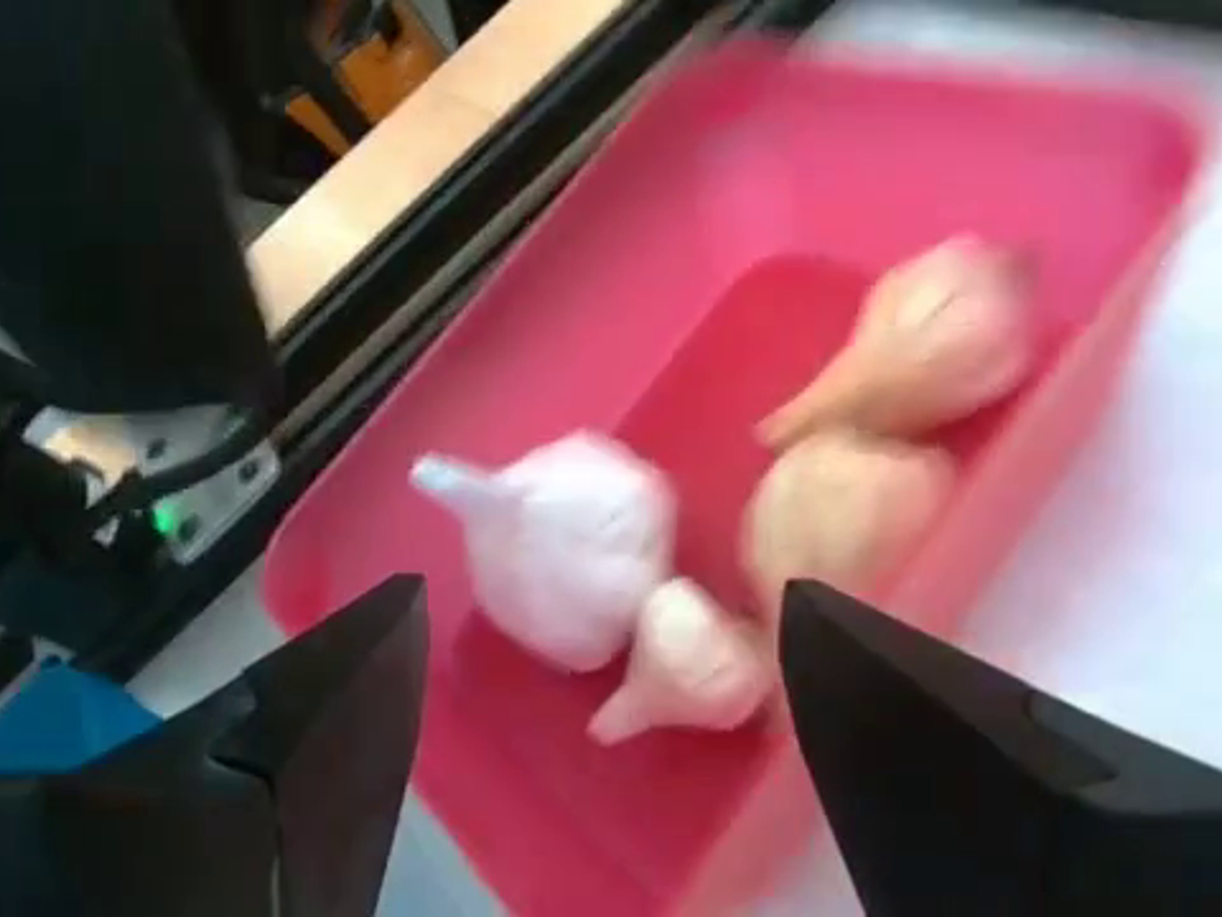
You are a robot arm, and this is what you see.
**Question:** Would the garlic bulb near (933, 357) go between two walls 2 inches apart? Return a boolean.
**Answer:** true

